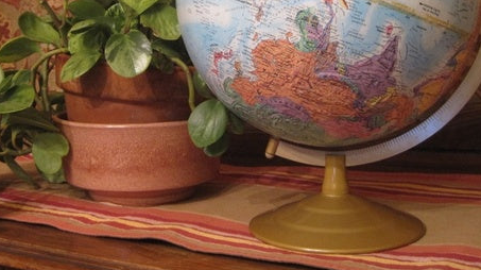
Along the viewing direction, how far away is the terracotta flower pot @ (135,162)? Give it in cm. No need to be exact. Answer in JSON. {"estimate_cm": 132}
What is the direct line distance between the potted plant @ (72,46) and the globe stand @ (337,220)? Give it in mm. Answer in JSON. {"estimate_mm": 343}
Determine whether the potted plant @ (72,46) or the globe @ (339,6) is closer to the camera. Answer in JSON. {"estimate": "globe"}
